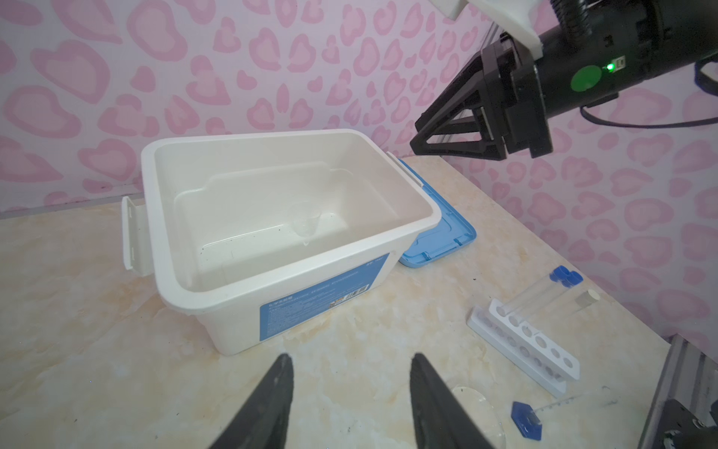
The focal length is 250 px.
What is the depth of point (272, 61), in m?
0.47
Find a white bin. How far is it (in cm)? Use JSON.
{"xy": [360, 188], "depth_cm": 47.2}
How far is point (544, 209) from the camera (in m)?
0.72
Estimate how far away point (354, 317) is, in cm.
40.0
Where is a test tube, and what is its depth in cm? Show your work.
Pixel: (559, 273)
Endpoints: (501, 312), (567, 269)
Size in pixels = √((567 - 501)² + (312 - 269)²) = 79 px
Physical size ≈ 11.5 cm
Distance from the camera = focal length × physical size / size in pixels = 250 × 11.5 / 79 = 36.4 cm
